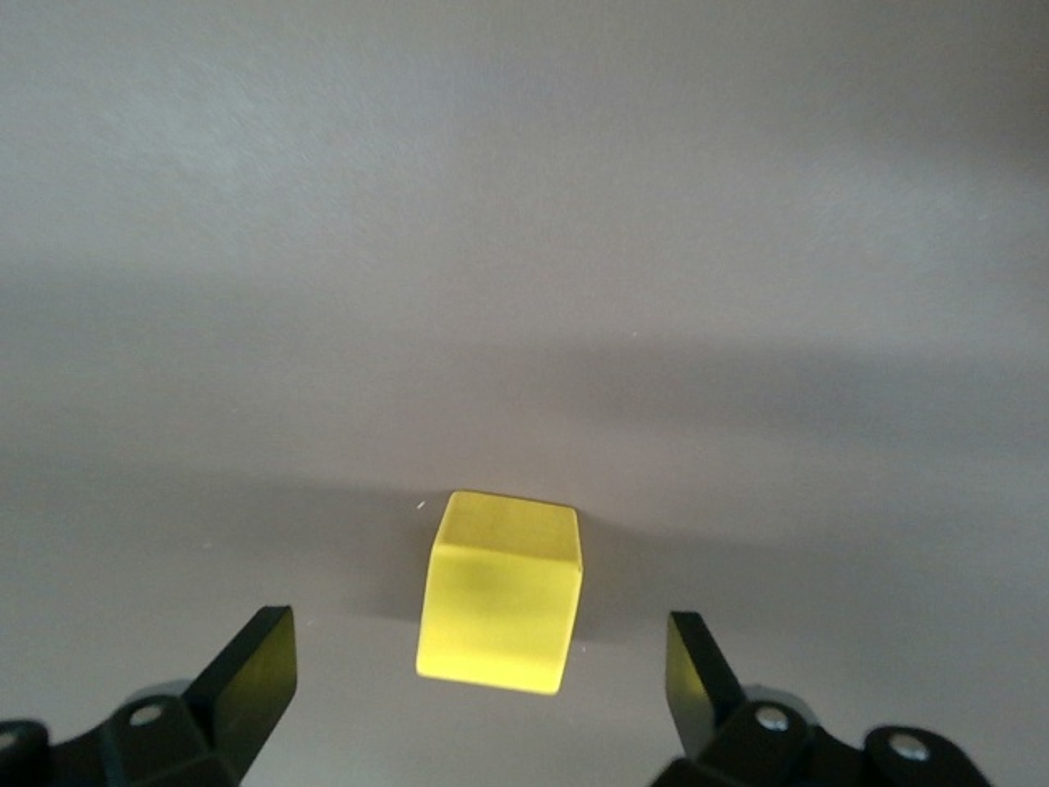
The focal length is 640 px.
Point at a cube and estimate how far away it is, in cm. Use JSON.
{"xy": [502, 589], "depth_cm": 20.6}
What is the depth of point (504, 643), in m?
0.210
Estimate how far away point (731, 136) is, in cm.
21.7
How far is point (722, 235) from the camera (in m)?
0.224
